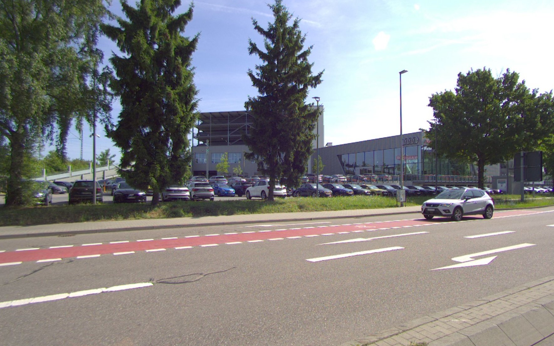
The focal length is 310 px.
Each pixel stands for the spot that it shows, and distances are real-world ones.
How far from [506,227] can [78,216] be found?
55.4ft

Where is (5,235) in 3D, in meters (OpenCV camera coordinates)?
(-8.93, 1.99, 10.02)

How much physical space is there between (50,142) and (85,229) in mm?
5506

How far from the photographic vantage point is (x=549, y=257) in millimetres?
6318

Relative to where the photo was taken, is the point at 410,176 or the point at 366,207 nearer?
the point at 366,207

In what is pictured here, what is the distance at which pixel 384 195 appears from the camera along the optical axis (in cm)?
2645

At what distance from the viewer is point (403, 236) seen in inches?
363

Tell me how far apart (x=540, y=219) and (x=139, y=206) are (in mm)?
18707

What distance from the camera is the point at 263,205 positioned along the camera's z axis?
60.1 ft

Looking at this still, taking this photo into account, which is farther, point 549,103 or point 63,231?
point 549,103

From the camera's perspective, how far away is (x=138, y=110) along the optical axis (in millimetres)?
14536

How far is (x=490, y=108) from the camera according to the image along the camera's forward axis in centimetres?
3007

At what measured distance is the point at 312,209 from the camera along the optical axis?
1931 cm

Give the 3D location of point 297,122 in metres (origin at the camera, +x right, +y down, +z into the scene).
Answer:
(1.30, -3.01, 19.25)

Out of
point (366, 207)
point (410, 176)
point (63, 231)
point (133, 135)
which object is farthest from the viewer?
point (410, 176)

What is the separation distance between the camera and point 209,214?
51.7 feet

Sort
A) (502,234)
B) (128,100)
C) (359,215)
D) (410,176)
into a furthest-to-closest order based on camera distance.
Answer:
1. (410,176)
2. (359,215)
3. (128,100)
4. (502,234)

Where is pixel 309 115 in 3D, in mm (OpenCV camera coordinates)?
(2041, -3460, 19515)

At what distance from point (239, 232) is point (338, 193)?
636 inches

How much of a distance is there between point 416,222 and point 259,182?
46.0 ft

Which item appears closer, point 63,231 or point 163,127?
point 63,231

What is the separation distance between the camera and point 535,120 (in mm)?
29529

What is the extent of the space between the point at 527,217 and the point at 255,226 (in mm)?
13129
